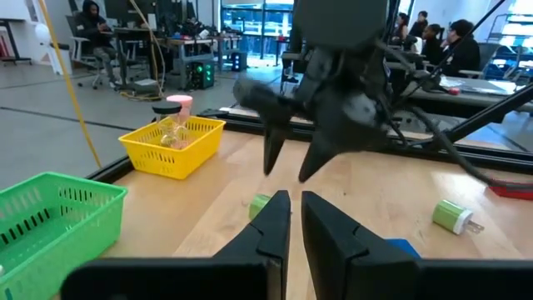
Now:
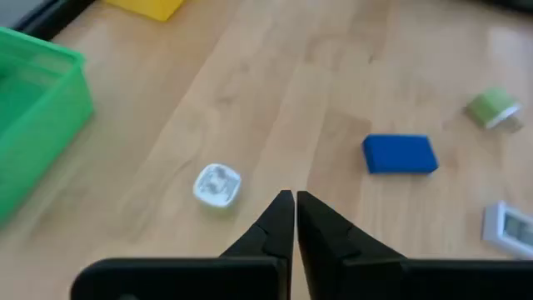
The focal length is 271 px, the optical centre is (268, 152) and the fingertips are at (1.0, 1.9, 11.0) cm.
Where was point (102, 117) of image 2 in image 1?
[127, 242]
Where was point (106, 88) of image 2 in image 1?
[132, 223]
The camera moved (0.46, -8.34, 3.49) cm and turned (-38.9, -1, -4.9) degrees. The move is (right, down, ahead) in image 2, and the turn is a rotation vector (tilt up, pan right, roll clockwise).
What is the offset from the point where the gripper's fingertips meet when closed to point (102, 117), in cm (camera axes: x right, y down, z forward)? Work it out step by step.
In image 1: (127, 242)
Lens distortion: small
Without the rotation = (127, 242) rotated by (38.9, 1, 4.9) degrees = (130, 38)
Parallax in y = 38 - 117 = -79 px
Pixels from centre = 38 - 152 = -114 px
Depth = (focal length * move down - pixels from centre * move ahead) / parallax = (271 * (-8.34) - (-114) * 3.49) / (-79) = (-2260.14 - (-397.86)) / (-79) = -1862.28 / (-79) = 23.6 cm
Right of the camera = (x - centre x) * depth / focal length = (102 - 268) * 23.6 / 271 = -14.5 cm
Down from the camera = (y - centre y) * depth / focal length = (117 - 152) * 23.6 / 271 = -3.0 cm
Offset = (right, down, depth) - fingertips = (-14.5, -3.0, 23.6) - (1.0, 1.9, 11.0) = (-15.5, -4.9, 12.6) cm
Between the fingers? no
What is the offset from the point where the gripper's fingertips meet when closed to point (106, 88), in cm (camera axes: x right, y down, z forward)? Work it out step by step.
In image 1: (132, 223)
Lens distortion: small
Without the rotation = (132, 223) rotated by (38.9, 1, 4.9) degrees = (131, 17)
Parallax in y = 17 - 88 = -71 px
Pixels from centre = 17 - 152 = -135 px
Depth = (focal length * move down - pixels from centre * move ahead) / parallax = (271 * (-8.34) - (-135) * 3.49) / (-71) = (-2260.14 - (-471.15)) / (-71) = -1788.99 / (-71) = 25.2 cm
Right of the camera ≈ -15.3 cm
Down from the camera ≈ -6.0 cm
Offset = (right, down, depth) - fingertips = (-15.3, -6.0, 25.2) - (1.0, 1.9, 11.0) = (-16.3, -7.9, 14.2) cm
Between the fingers? no
